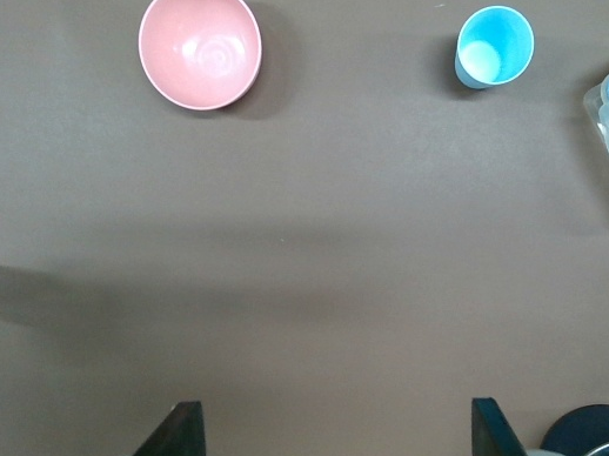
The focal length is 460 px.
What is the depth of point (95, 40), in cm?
53.7
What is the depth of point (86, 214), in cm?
56.7
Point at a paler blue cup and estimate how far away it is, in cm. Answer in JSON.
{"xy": [496, 38], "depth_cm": 50.2}
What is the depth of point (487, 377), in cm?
58.8
